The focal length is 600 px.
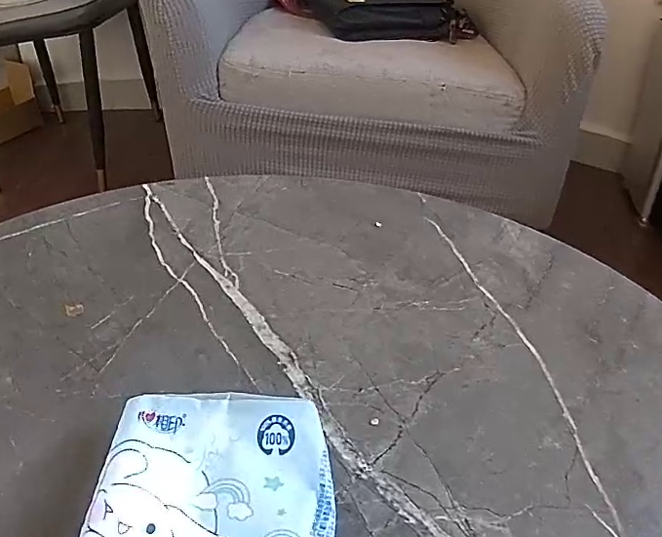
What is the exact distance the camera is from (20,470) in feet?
0.501

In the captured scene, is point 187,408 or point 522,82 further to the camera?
point 522,82

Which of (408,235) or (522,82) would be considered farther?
(522,82)

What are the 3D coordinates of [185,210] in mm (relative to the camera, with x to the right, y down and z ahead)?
(-64, -27, 263)

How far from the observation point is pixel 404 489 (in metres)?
0.161

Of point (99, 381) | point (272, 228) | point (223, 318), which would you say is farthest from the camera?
point (272, 228)

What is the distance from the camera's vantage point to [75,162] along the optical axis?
4.572 feet

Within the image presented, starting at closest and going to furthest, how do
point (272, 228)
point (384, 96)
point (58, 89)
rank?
1. point (272, 228)
2. point (384, 96)
3. point (58, 89)

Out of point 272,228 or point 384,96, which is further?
point 384,96

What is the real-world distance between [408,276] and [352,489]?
9.9cm

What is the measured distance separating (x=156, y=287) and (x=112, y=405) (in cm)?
5.9

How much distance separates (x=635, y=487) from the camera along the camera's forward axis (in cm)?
16.7

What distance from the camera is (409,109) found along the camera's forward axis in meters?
0.906

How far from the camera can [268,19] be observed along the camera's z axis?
3.596 feet

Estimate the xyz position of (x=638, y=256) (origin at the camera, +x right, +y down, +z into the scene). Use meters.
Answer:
(0.693, -0.063, 1.222)

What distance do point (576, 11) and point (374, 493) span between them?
848mm

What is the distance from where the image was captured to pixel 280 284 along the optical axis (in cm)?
22.7

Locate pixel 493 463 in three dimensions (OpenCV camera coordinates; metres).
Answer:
(0.051, 0.055, 0.170)

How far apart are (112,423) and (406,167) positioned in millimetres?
850

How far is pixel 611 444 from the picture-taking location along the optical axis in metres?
0.179

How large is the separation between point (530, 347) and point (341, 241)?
0.289ft

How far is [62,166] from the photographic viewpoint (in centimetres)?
137.8

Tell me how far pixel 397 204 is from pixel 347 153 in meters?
0.702
